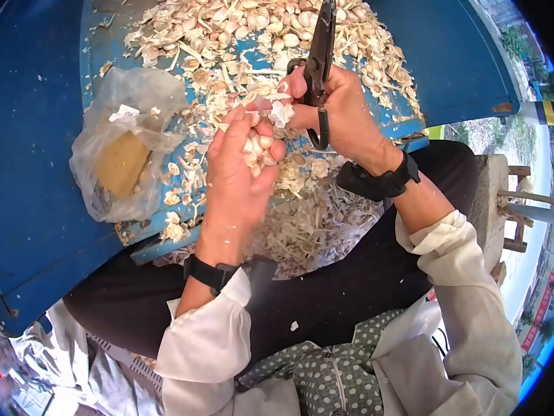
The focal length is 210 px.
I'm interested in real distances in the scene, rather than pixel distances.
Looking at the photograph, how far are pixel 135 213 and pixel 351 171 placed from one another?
0.280 meters

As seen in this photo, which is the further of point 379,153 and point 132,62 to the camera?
point 132,62

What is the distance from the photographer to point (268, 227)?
48.3 cm

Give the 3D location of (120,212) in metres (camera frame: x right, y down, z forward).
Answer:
(-0.200, 0.005, 0.220)

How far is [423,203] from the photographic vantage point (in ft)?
0.682

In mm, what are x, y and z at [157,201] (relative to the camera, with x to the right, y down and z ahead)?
(-158, -8, 251)

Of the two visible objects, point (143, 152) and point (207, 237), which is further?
point (143, 152)

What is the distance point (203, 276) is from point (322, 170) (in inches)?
8.32

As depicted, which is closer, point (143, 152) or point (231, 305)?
point (231, 305)

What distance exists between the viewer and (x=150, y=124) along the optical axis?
0.213m

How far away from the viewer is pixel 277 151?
0.199 meters

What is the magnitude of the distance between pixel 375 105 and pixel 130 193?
41.6 cm

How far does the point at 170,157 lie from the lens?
0.254 metres

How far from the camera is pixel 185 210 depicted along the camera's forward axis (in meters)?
0.268

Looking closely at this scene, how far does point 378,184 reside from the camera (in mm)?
225

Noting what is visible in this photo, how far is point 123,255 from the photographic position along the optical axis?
239mm

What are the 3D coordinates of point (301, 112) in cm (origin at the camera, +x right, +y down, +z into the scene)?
(2.3, -8.6, 17.8)

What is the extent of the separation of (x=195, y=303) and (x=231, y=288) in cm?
4.6

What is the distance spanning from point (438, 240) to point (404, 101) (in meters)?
0.290

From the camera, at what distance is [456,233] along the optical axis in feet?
0.629

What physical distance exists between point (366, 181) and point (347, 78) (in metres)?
0.123
